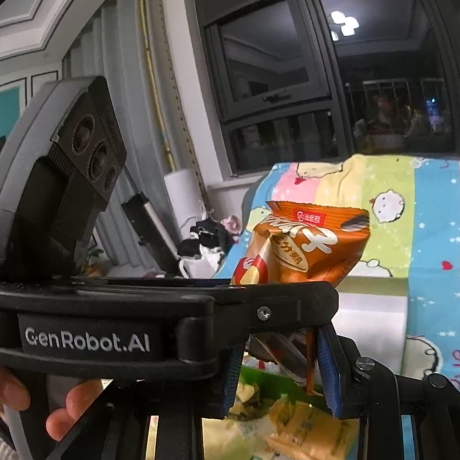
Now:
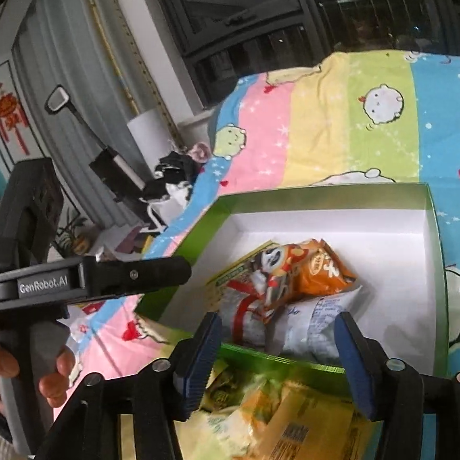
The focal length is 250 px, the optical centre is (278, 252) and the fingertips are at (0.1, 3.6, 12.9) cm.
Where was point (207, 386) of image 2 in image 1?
[240, 394]
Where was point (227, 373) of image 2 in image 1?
[258, 394]
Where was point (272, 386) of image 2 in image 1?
[289, 404]
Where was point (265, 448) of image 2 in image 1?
[287, 432]
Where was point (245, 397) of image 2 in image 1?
[271, 407]
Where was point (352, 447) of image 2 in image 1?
[341, 436]
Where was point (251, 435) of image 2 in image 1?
[275, 430]
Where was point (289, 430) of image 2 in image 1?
[302, 424]
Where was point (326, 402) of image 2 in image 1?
[324, 413]
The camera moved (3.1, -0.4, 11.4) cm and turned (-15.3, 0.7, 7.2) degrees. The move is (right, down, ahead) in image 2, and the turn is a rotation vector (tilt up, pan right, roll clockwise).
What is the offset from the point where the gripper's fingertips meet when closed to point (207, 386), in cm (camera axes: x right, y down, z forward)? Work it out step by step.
Match in image 1: (240, 394)
Lens distortion: too large to triangulate
Depth ≈ 16.9 cm
Right of the camera ≈ -5.5 cm
Down from the camera ≈ 10.4 cm
Offset = (right, down, depth) - fingertips = (-5.5, 10.4, 16.9) - (0.1, 3.6, 12.9) = (-5.6, 6.8, 4.0) cm
Would the fingertips close on that exact spot? no
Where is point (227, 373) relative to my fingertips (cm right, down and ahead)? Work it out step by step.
Match in image 1: (258, 394)
Lens distortion: too large to triangulate
Depth ≈ 18.9 cm
Right of the camera ≈ -4.3 cm
Down from the camera ≈ 10.1 cm
Offset = (right, down, depth) - fingertips = (-4.3, 10.1, 18.9) - (0.1, 3.6, 12.9) = (-4.4, 6.5, 6.0) cm
Would the fingertips close on that exact spot? no
